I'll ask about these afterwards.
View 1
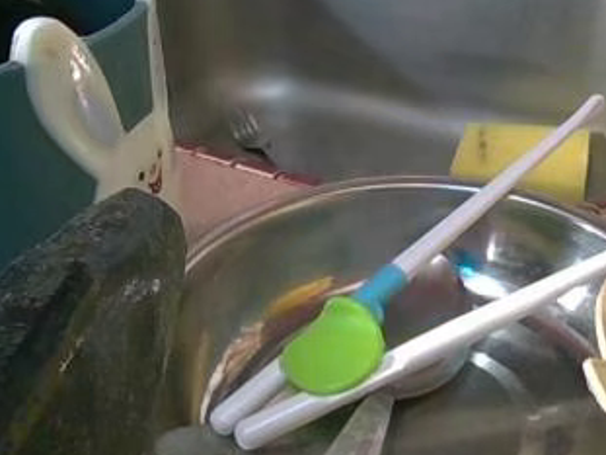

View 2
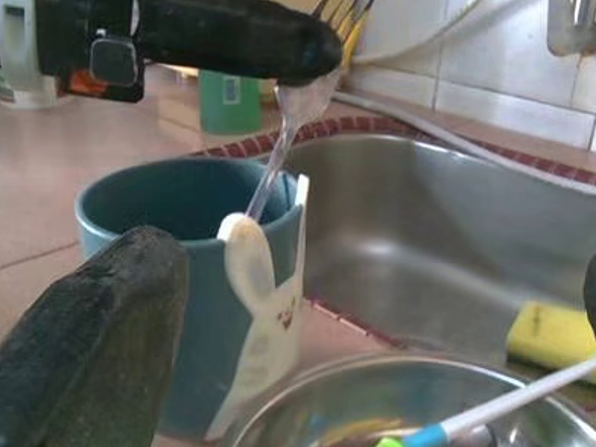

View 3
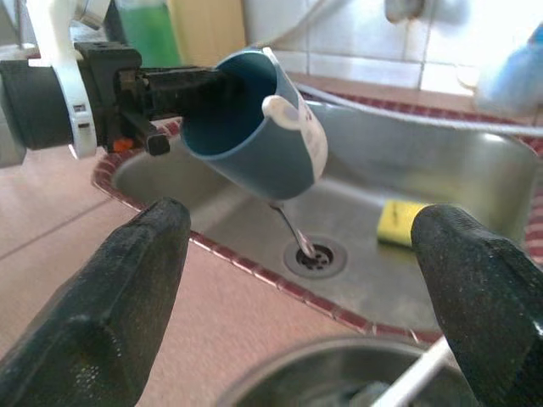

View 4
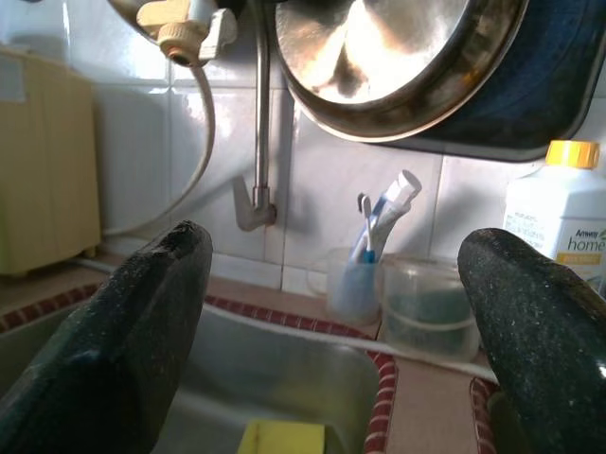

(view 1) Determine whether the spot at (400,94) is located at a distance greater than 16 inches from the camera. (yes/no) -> Yes
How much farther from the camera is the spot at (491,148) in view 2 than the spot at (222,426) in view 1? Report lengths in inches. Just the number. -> 15.6
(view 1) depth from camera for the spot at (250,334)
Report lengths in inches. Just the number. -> 8.6
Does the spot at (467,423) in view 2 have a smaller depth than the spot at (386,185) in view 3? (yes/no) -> Yes
